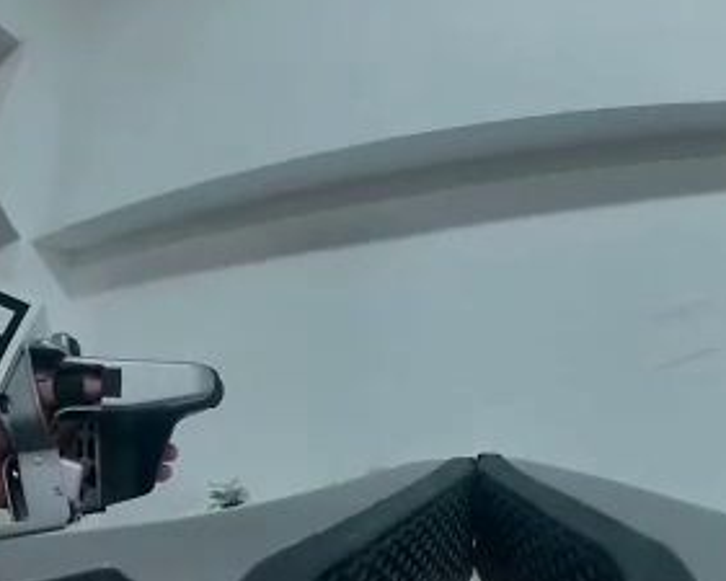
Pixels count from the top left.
the point at (x=158, y=220) depth (from camera): 1.046 meters
the point at (x=313, y=166) distance from viewpoint: 0.834 meters
depth order the point at (x=207, y=298) vs the point at (x=667, y=383) - farther: the point at (x=207, y=298)
camera range to the point at (x=481, y=427): 0.751 meters
